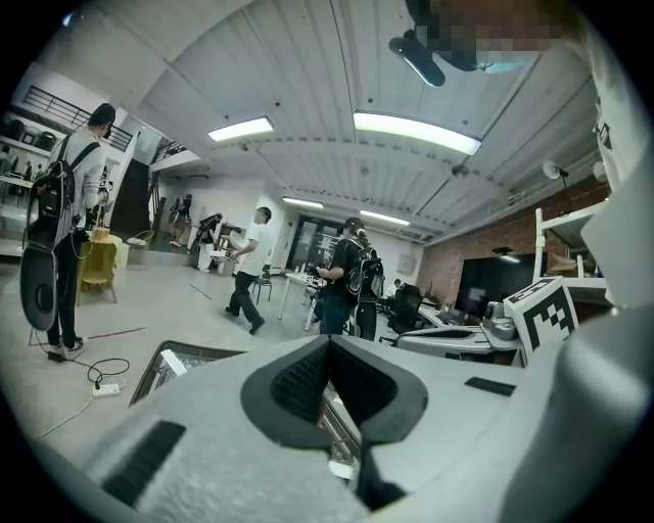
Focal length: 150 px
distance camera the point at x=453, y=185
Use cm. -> Around 202.6 centimeters
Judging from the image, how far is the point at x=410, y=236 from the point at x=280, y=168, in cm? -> Around 407.9 centimeters
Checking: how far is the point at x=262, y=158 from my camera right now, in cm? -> Around 268.6 centimeters
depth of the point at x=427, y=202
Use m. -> Around 2.884 meters
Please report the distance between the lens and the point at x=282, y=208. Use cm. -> Around 472.5 centimeters
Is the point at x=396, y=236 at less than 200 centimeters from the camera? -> No
